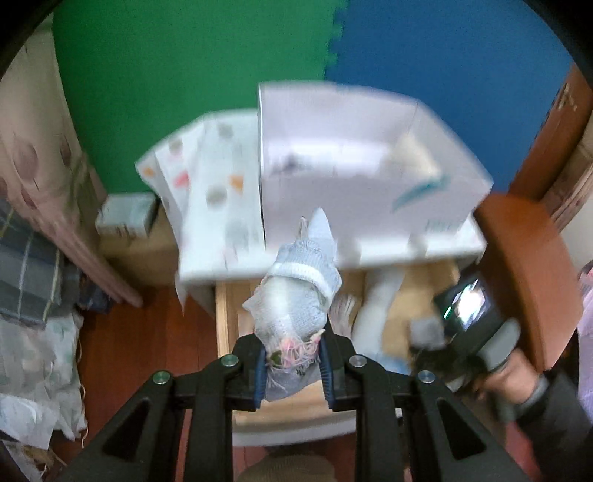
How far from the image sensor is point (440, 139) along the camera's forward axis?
275mm

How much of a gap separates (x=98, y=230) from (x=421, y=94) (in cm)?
94.8

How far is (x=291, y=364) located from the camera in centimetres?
8.8

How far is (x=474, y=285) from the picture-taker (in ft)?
0.694

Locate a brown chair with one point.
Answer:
[519,267]

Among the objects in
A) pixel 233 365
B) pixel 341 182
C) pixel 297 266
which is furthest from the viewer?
pixel 341 182

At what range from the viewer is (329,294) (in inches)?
4.09

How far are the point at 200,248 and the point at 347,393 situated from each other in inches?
9.16

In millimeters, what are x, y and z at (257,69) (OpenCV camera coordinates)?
(-73, -381, 352)

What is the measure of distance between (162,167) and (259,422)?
459mm

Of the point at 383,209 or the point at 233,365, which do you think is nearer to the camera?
the point at 233,365

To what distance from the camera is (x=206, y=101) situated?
38.7cm

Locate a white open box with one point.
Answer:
[352, 167]

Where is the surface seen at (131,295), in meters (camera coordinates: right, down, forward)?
(-0.478, 0.120, 0.545)

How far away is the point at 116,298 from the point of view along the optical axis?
0.593 m

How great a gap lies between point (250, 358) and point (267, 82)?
0.508 meters

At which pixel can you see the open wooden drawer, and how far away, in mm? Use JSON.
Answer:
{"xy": [222, 315], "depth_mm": 280}

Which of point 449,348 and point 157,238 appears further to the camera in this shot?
point 157,238

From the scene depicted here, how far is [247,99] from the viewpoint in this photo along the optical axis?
0.410m

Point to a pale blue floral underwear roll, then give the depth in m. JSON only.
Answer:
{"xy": [297, 297], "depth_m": 0.097}

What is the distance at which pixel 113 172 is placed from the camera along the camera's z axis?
1.498ft
